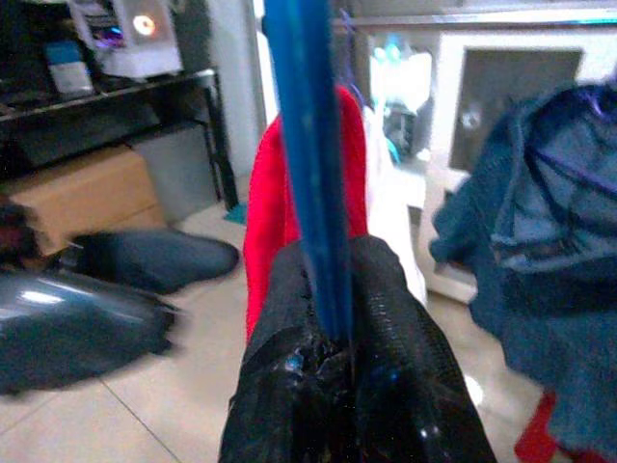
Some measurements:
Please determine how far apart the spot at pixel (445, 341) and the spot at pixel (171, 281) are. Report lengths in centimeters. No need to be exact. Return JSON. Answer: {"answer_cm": 13}
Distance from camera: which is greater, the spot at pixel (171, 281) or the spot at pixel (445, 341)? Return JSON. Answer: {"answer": "spot at pixel (171, 281)"}
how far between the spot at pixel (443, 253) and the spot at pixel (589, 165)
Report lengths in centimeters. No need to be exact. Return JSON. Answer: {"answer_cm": 26}
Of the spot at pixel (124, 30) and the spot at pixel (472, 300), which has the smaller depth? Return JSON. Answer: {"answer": "spot at pixel (472, 300)"}
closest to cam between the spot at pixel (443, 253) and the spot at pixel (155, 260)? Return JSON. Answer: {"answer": "spot at pixel (155, 260)"}
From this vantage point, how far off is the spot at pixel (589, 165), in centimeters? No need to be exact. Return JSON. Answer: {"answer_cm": 40}
